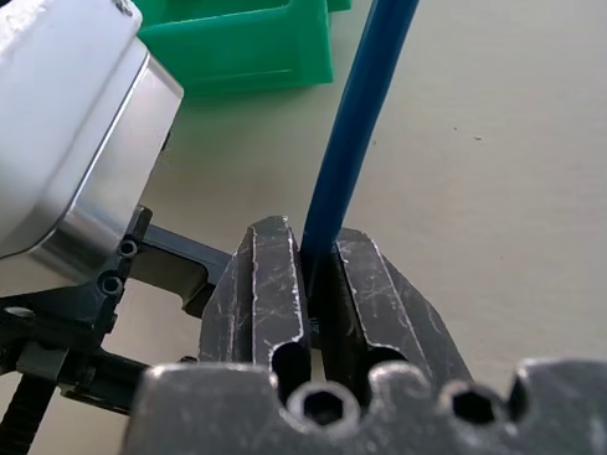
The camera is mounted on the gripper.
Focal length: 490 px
(1) distance camera the point at [109, 377]
Give it in cm. Just the number.
Solution: 11.3
(2) What distance separates the point at [313, 225] from the camera? Give it in cm. Just the number.
Solution: 7.9
(3) in the picture how much farther away the point at [253, 66] is than the point at [358, 153]
Give it in cm. Just the number.
Solution: 12.5
(4) Please estimate how far the point at [313, 225] lies from the point at [253, 66]. Give it in cm. Just the number.
Solution: 13.7
(5) Can you tell how much farther the camera is from the point at [140, 264] than from the point at [78, 138]? Give it in cm. Just the number.
Solution: 6.5
(6) Let me know the depth of the point at [70, 11]. Give it in cm. Just the number.
Solution: 6.3
